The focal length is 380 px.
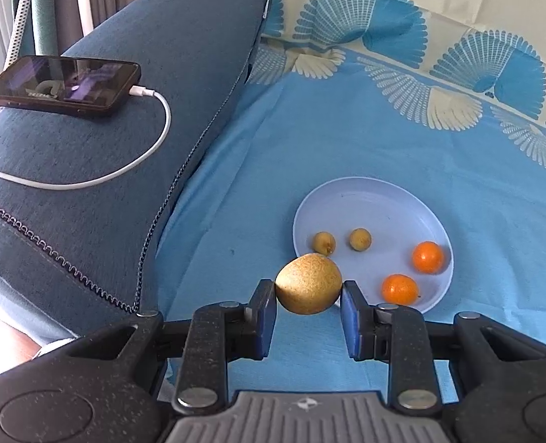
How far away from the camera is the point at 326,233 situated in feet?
1.358

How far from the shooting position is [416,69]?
660 millimetres

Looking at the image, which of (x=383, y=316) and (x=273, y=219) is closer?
(x=383, y=316)

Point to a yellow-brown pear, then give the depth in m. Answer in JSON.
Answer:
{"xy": [308, 284], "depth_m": 0.134}

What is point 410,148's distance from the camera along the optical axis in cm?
55.4

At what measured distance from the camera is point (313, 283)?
134mm

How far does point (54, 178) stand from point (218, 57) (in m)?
0.300

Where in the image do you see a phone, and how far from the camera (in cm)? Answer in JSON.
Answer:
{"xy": [65, 86], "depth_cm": 29.6}

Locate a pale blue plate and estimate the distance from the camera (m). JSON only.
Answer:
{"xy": [371, 197], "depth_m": 0.472}

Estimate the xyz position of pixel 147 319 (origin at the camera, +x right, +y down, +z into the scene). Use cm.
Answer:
(-3.4, 2.7, 9.5)

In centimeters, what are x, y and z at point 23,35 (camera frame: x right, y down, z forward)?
(-56.2, -39.0, 60.7)

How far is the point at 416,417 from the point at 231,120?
0.517 meters

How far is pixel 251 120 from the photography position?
1.737ft

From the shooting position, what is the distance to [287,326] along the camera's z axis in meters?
0.370

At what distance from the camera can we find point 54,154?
26.6 cm

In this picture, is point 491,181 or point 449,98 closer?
point 491,181

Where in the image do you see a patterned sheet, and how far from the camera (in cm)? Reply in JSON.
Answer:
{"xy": [471, 145], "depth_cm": 58.0}

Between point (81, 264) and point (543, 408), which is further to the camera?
point (81, 264)

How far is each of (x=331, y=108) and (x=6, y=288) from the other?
20.44 inches

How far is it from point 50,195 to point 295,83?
0.464m

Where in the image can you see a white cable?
(122, 170)

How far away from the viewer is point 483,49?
1.957 feet
